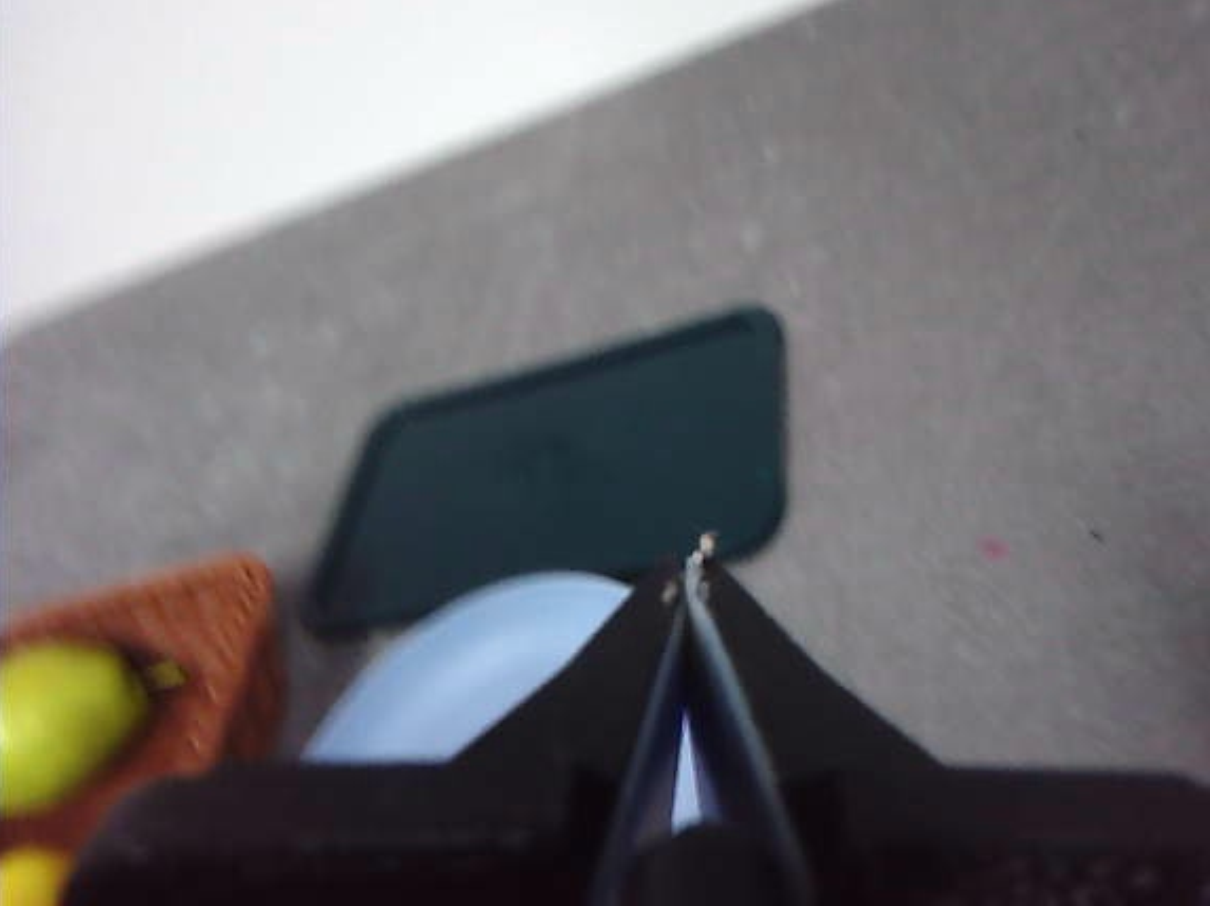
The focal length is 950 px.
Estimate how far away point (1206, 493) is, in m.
0.35
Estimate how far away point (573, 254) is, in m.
0.64
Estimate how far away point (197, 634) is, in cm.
48.4
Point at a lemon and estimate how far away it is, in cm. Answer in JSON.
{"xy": [72, 700], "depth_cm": 44.5}
